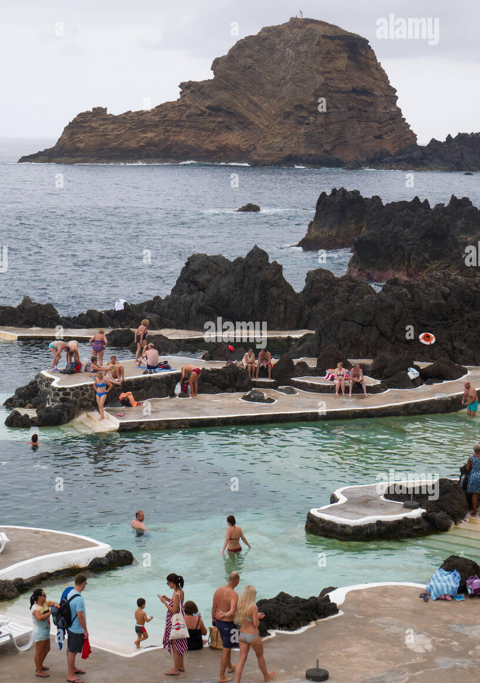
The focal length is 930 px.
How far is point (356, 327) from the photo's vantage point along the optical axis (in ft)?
126

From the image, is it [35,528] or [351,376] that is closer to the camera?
[35,528]

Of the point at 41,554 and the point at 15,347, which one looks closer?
the point at 41,554

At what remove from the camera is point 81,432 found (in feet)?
94.2

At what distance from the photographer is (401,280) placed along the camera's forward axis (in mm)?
44638

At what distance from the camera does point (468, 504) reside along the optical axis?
21.5 metres

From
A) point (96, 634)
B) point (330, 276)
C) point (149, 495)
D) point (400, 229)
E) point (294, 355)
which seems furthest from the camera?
point (400, 229)

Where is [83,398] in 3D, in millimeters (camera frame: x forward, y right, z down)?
(30163, -5072, 1849)

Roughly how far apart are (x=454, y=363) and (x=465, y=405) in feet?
16.8

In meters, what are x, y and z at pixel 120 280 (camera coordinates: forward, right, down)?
(75.94, -9.74, -4.97)

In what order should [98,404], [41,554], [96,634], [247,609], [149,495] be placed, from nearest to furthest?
[247,609] → [96,634] → [41,554] → [149,495] → [98,404]

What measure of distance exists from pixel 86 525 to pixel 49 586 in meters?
3.84

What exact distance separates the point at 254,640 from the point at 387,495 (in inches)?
411

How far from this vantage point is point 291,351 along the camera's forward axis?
38.8 m

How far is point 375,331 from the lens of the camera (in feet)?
125

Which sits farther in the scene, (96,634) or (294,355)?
(294,355)

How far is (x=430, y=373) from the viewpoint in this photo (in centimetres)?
3430

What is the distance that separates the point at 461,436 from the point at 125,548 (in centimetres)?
1275

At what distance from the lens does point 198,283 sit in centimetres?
5219

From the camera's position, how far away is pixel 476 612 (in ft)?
50.3

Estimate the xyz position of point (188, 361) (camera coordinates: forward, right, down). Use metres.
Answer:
(35.36, -1.96, 0.74)

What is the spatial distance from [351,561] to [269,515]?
3282mm

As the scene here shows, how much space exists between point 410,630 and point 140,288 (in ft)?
194
